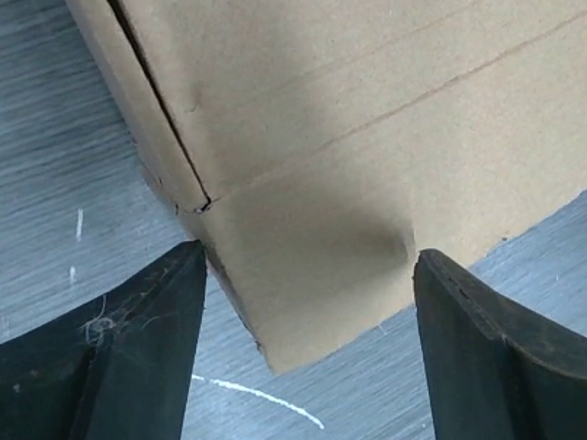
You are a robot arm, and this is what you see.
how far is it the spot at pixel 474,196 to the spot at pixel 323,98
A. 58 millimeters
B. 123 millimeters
A
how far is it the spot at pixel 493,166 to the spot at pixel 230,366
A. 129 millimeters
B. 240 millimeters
A
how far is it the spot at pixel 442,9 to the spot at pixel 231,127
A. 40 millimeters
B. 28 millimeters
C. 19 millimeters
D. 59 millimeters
D
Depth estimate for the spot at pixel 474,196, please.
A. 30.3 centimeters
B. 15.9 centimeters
B
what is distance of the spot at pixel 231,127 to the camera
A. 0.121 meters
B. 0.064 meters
A
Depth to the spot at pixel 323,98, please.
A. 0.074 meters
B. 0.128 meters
B
